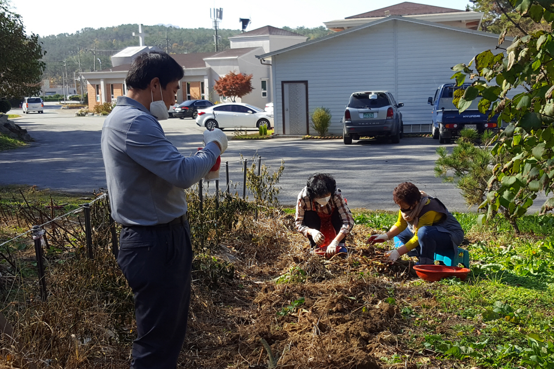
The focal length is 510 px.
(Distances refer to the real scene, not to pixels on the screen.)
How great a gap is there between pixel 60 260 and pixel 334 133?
20.0m

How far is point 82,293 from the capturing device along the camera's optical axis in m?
3.21

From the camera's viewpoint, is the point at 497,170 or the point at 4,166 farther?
the point at 4,166

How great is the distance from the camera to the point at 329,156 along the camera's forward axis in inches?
596

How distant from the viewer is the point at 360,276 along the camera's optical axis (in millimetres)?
4484

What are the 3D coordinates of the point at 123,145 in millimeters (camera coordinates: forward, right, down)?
(2312, -699, -179)

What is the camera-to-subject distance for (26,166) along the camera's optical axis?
13.8 m

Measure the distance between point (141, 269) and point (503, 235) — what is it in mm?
4907

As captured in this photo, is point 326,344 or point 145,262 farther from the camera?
point 326,344

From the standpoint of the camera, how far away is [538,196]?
875 centimetres

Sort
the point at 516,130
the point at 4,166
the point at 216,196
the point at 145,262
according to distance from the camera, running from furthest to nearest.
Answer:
1. the point at 4,166
2. the point at 216,196
3. the point at 516,130
4. the point at 145,262

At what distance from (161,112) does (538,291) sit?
365 centimetres

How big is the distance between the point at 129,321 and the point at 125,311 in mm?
91

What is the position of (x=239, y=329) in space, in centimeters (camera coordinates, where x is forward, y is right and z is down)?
(361, -27, 103)

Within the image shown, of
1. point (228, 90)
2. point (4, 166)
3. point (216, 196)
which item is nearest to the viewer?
point (216, 196)

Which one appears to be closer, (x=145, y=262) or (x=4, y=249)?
(x=145, y=262)

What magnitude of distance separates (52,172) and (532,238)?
422 inches

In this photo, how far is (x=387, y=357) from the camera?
130 inches

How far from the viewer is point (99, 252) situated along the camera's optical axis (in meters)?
3.55

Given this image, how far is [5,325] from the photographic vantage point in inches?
106

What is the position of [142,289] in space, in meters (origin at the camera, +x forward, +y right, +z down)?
(2.44, -0.65, 0.50)

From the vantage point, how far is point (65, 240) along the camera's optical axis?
15.6 ft

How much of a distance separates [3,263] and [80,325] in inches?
64.6
